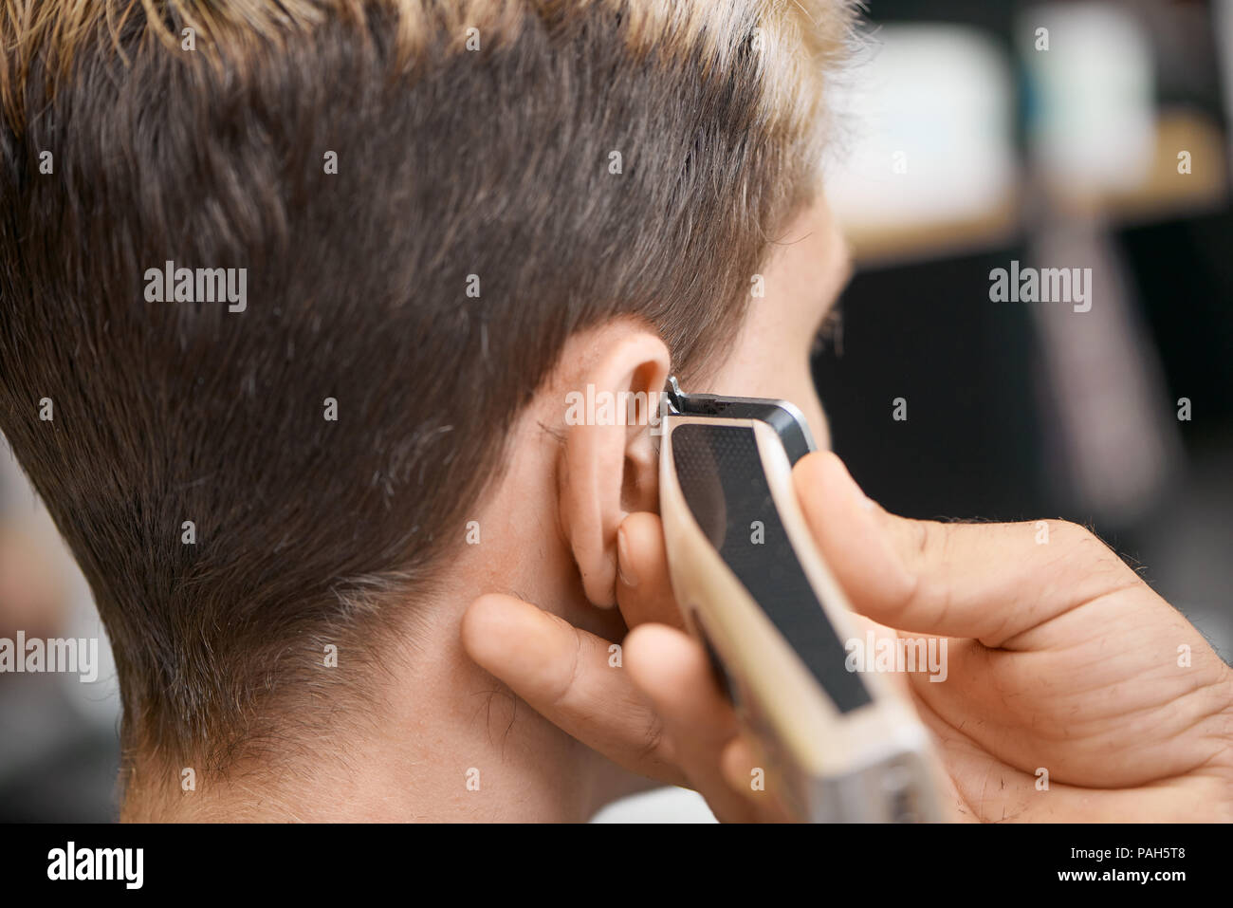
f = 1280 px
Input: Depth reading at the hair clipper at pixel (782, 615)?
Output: 10.3 inches.
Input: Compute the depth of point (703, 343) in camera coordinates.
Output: 13.9 inches.
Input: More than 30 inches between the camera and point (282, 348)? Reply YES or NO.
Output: NO.
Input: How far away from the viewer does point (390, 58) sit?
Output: 11.6 inches.
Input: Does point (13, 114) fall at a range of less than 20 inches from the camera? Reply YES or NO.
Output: YES.
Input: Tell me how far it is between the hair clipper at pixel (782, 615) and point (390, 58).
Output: 6.1 inches.
